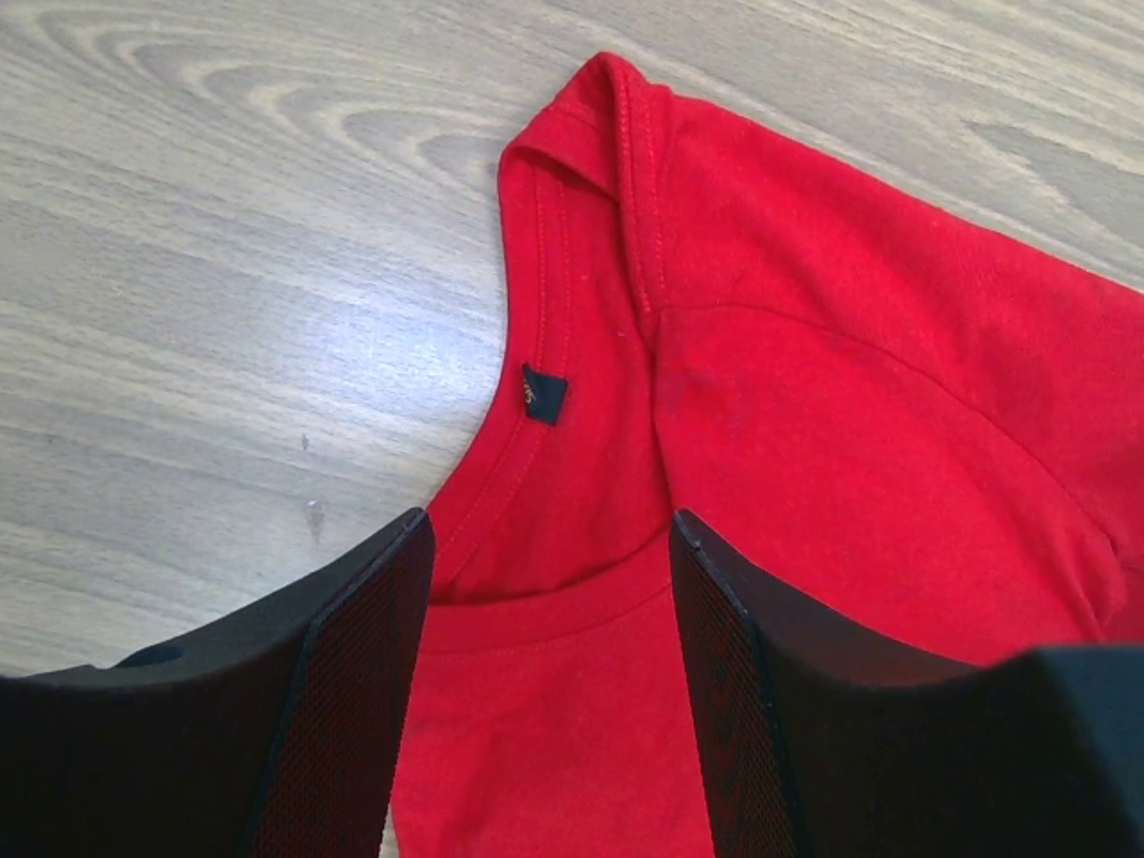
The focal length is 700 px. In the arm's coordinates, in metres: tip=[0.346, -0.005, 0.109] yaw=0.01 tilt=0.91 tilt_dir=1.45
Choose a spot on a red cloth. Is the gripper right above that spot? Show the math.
Red cloth: at (891, 397)
Spot straight below the gripper: (515, 498)
Offset right in the image ≈ 0.135 m
Offset up in the image ≈ 0.035 m
Image right, in the arm's axes = (cos(yaw), sin(yaw)) = (cos(0.01), sin(0.01)) = (1.000, 0.010)
Image up, in the arm's axes = (-sin(yaw), cos(yaw)) = (-0.010, 1.000)
Move = offset right × image right + offset up × image up = 0.135 × (1.000, 0.010) + 0.035 × (-0.010, 1.000) = (0.135, 0.036) m
New position = tip + move = (0.346, -0.005) + (0.135, 0.036) = (0.481, 0.031) m
Length of the move = √(0.135² + 0.036²) = 0.140 m
Lined up (within 0.02 m)? 0.140 ≥ 0.02, so no
